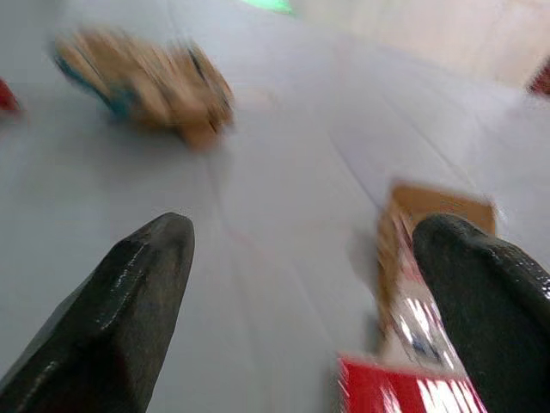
- depth of the spot at column 239, row 266: 0.173 m
- how much farther the spot at column 371, row 218 is than the spot at column 168, row 258: 0.146 m
- shallower of the spot at column 538, row 283 and the spot at column 397, row 194: The spot at column 538, row 283
- the spot at column 510, row 316 depth from viewpoint: 0.064 m
- the spot at column 141, row 253 distance from lens: 0.072 m
- line length the spot at column 168, row 258 to the spot at column 141, row 253: 0.008 m
- estimated 3D distance, the spot at column 538, row 283 to the spot at column 239, row 266: 0.129 m
